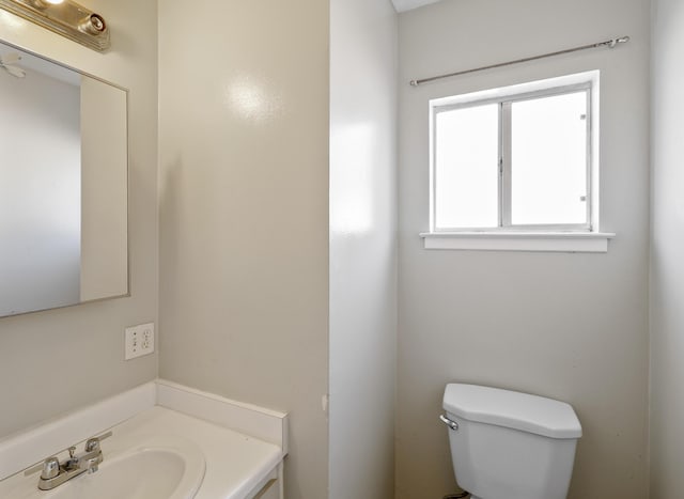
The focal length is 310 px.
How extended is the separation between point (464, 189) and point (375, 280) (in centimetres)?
68

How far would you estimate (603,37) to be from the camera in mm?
1193

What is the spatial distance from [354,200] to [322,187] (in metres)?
0.20

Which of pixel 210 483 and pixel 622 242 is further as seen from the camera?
pixel 622 242

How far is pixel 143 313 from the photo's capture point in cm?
117

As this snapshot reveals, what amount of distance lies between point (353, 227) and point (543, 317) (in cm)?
91

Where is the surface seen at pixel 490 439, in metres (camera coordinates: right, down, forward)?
(0.56, 0.72, 1.16)

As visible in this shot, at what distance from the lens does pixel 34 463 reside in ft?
2.78

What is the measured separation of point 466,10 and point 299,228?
4.35 ft

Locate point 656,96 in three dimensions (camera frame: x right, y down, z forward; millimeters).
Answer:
(1125, -546, 1091)

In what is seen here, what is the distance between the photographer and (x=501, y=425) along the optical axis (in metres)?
1.13

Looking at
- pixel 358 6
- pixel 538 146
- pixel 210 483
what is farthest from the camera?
pixel 538 146

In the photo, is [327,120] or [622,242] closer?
[327,120]

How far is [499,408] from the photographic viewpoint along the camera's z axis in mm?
1180

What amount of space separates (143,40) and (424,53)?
120 cm

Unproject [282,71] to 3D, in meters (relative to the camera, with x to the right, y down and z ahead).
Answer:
(-0.19, -0.57, 0.98)

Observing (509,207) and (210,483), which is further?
(509,207)

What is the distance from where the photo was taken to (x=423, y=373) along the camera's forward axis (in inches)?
58.7

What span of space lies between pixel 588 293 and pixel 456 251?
0.52 m

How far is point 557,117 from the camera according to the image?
1.35 metres

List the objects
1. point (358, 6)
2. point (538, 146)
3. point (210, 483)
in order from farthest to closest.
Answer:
point (538, 146), point (358, 6), point (210, 483)

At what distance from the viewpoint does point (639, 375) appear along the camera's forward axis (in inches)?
46.1

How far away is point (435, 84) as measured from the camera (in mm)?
1455
